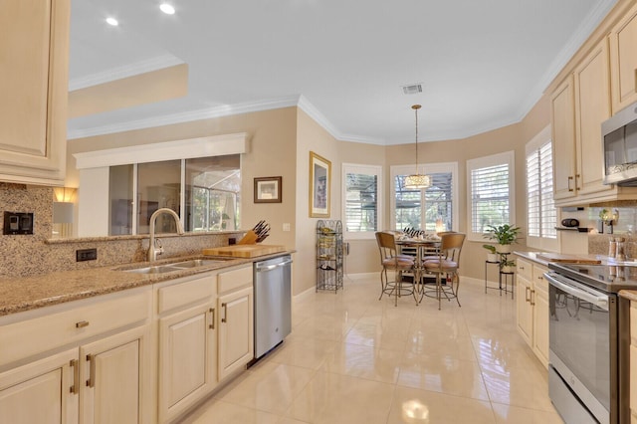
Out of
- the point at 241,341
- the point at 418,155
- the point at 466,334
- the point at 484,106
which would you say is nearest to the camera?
the point at 241,341

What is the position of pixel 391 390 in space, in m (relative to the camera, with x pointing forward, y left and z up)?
(2.18, -0.52, -1.28)

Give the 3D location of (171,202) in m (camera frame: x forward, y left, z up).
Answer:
(5.20, 2.51, 0.16)

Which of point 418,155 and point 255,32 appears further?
point 418,155

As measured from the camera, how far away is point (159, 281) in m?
1.63

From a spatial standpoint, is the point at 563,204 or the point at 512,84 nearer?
the point at 563,204

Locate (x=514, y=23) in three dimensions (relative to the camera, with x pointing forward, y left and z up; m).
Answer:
(2.76, -1.77, 1.71)

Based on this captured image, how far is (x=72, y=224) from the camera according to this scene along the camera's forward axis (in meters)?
5.96

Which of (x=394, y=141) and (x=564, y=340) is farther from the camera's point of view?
(x=394, y=141)

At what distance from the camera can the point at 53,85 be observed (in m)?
1.46

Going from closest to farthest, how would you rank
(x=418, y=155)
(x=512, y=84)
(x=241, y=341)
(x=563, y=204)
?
1. (x=241, y=341)
2. (x=563, y=204)
3. (x=512, y=84)
4. (x=418, y=155)

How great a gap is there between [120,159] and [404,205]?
550cm

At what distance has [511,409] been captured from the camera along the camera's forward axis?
1.96m

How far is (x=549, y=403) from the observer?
79.3 inches

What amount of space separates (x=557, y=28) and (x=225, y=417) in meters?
4.20

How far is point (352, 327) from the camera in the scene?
3.43m

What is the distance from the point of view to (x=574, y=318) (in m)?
1.76

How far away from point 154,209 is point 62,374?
4.68 metres

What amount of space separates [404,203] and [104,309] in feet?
18.7

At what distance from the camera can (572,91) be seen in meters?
2.49

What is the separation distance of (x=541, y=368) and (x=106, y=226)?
669 cm

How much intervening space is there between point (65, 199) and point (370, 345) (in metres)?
6.45

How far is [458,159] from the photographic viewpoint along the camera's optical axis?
5.96m
